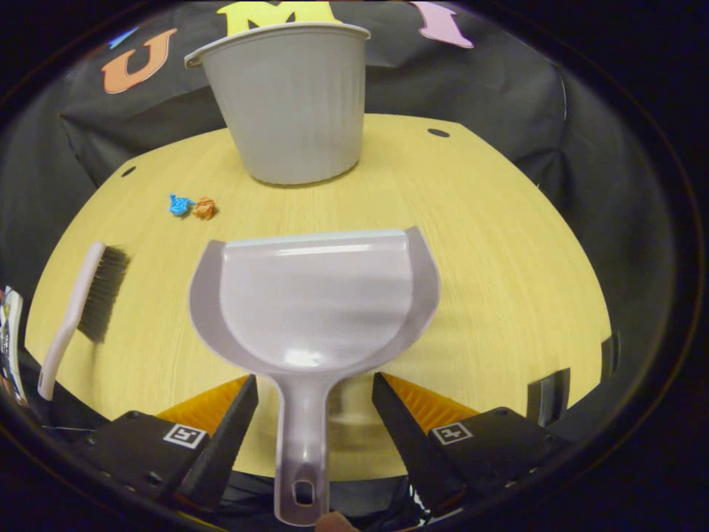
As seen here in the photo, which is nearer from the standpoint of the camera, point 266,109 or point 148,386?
point 148,386

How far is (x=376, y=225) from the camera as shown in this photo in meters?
0.221

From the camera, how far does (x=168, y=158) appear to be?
319 millimetres

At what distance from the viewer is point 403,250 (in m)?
0.198

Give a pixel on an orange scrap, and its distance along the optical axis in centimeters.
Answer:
[204, 208], 20.8 centimeters

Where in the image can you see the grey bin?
(287, 96)

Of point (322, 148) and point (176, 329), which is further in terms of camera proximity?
point (322, 148)

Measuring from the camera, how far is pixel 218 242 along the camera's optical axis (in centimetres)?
18.8

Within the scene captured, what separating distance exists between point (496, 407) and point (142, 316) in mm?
309

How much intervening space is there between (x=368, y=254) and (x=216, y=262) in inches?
4.93

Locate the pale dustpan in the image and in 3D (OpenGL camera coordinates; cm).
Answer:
(314, 295), at (-2.9, -2.4, -17.3)

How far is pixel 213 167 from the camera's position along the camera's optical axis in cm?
28.0

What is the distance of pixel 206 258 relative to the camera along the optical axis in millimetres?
171

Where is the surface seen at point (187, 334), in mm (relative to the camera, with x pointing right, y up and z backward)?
(-126, -58, -147)

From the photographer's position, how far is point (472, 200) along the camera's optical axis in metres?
0.258

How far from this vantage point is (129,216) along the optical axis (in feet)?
0.729

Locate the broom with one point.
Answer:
[89, 299]

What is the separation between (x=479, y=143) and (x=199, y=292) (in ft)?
1.731

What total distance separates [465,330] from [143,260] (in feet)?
1.018

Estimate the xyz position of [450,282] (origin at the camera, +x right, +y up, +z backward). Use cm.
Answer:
(8.0, -1.3, -19.0)

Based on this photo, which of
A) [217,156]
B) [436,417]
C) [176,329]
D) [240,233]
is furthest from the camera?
[217,156]
